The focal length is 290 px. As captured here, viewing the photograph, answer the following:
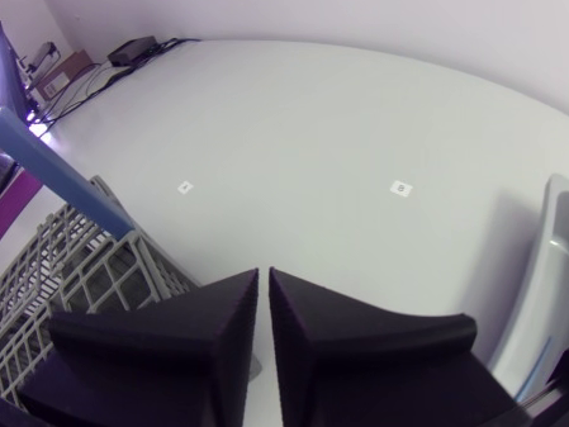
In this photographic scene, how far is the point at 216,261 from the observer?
0.253 metres

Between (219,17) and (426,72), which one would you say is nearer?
(426,72)

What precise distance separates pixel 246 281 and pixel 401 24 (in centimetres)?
45.9

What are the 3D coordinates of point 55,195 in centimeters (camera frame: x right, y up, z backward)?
(-42.0, 2.7, -40.7)

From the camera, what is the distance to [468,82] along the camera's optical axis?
12.47 inches

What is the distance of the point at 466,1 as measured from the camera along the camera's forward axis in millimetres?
252

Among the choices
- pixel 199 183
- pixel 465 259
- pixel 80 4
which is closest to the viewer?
pixel 465 259

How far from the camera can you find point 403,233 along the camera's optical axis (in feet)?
0.737

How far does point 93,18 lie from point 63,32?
103.0 cm

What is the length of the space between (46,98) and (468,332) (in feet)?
7.492

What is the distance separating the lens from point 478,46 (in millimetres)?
294

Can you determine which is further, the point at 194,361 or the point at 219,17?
the point at 219,17

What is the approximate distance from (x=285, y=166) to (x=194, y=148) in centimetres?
14.0

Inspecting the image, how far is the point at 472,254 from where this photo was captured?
0.197 m

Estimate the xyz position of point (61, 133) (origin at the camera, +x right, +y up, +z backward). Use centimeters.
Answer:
(-61.9, 21.7, -60.4)

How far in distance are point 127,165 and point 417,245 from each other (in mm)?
397

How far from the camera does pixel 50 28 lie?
1436mm

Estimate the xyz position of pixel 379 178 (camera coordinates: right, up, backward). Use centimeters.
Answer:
(9.1, 3.3, -26.3)

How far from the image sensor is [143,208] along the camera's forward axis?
319mm

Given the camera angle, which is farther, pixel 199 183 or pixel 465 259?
pixel 199 183

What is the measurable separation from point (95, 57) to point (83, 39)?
0.176 m

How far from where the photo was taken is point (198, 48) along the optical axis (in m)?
0.643

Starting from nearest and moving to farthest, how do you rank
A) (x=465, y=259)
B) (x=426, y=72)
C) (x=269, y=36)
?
1. (x=465, y=259)
2. (x=426, y=72)
3. (x=269, y=36)
